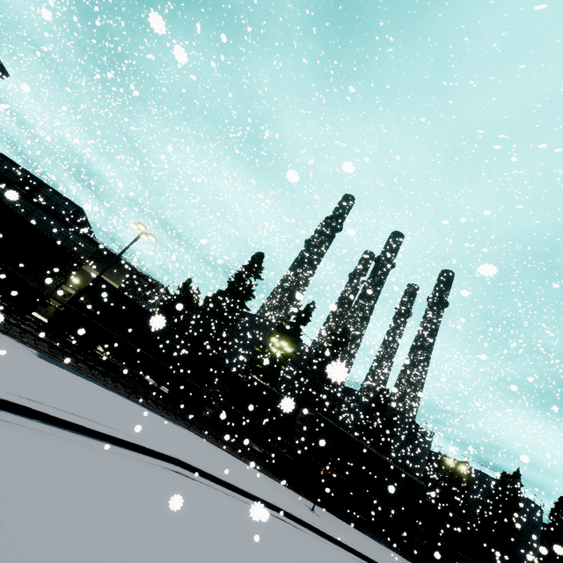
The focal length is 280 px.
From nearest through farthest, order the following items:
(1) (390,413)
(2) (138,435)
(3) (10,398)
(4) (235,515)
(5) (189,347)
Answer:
(3) (10,398) → (4) (235,515) → (2) (138,435) → (5) (189,347) → (1) (390,413)

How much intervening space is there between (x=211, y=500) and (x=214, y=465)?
3147 mm

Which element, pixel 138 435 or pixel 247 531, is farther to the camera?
pixel 138 435

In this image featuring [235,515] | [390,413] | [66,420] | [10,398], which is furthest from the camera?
[390,413]

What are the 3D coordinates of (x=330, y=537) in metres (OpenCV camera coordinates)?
(2.20, 11.50, 12.67)

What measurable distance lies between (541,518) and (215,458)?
5999cm

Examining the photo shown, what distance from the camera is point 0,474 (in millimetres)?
4277

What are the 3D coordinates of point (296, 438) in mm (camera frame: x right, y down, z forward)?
(1161, 11845, 21234)

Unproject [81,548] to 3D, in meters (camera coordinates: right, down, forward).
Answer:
(-2.79, 3.72, 3.92)

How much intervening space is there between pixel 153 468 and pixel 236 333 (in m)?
30.5

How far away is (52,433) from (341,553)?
12.8m

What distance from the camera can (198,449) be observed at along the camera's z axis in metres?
12.5

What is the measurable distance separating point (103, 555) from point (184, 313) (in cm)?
4019

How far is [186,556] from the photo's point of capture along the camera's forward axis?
5223mm

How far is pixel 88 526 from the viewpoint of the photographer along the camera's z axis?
4398mm

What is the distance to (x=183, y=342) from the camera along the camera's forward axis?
2012 centimetres

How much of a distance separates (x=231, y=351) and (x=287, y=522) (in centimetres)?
2642

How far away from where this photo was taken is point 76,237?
26844mm

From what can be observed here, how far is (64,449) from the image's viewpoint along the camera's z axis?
616 centimetres

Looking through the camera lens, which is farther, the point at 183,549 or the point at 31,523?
the point at 183,549

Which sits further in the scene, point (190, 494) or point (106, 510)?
point (190, 494)

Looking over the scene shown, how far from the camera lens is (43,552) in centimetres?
350

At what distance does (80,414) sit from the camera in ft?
25.5
